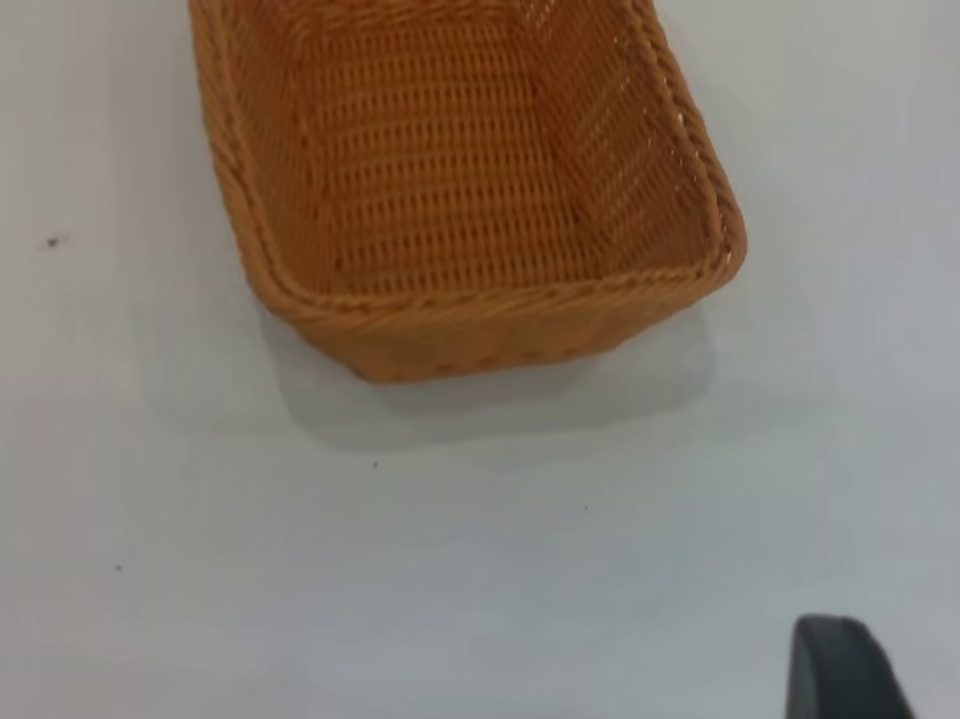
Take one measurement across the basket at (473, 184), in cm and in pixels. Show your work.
Physical size ≈ 20.0 cm
Opposite edges: (222, 190), (730, 190)
Apparent size = 730 − 222 = 508 px
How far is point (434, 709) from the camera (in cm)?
40.9
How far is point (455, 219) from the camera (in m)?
0.513
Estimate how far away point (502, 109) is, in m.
0.551
